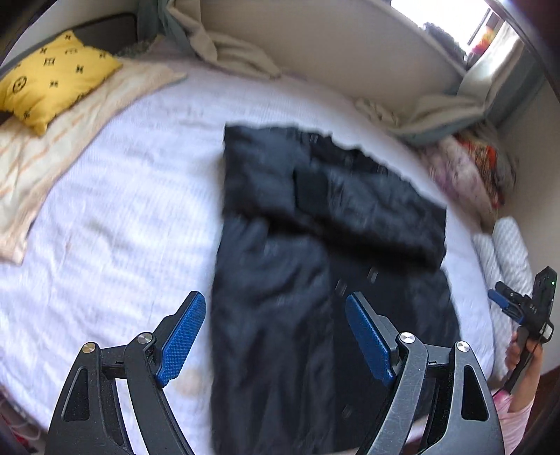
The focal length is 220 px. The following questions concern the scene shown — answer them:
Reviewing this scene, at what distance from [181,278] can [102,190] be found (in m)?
0.194

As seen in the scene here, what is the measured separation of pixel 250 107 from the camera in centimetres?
47.2

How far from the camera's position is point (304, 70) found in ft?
2.355

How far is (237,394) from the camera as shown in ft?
0.505

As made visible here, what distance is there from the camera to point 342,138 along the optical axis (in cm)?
54.6

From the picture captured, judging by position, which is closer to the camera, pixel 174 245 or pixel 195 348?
pixel 195 348

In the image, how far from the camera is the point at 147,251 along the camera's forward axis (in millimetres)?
230

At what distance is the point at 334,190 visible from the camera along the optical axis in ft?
1.069

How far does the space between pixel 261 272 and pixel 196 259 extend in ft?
0.272

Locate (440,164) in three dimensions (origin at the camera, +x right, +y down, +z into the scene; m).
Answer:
(0.693, -0.306, 0.656)

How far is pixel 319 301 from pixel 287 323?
0.053 m

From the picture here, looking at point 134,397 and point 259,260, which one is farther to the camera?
point 259,260

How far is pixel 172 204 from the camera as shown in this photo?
0.277m

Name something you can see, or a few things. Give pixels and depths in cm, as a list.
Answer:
- dark garment (315, 252): 28.6 cm
- white-sheeted bed (123, 210): 24.3 cm

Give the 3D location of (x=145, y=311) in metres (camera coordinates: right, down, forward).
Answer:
(-0.137, 0.079, 0.193)

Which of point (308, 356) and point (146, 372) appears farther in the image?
point (308, 356)

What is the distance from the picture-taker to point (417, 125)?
67.8 cm

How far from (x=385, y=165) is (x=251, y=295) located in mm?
486
